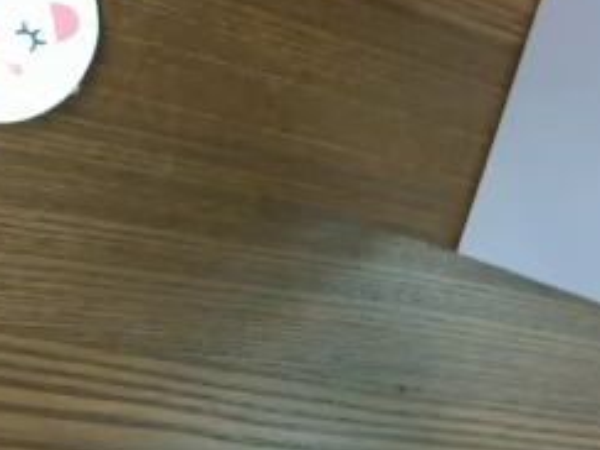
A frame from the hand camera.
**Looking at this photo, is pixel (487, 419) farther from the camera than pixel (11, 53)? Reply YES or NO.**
YES

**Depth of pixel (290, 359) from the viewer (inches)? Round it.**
10

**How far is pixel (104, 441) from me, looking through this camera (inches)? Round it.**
9

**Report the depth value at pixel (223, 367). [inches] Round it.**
10

